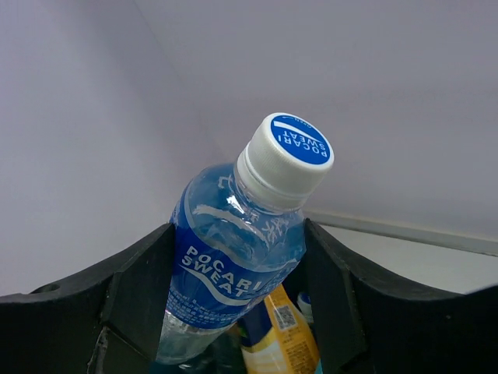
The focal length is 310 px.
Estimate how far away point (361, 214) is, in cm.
64.7
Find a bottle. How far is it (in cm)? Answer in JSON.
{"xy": [237, 218], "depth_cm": 12.3}
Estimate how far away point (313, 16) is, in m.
0.413
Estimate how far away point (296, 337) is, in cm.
24.8
